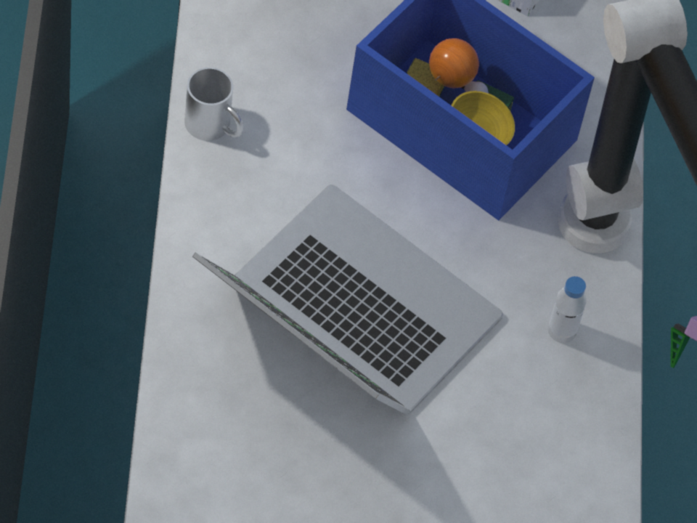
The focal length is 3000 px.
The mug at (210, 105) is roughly 0.07 meters across.
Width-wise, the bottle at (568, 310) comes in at 0.04 meters.
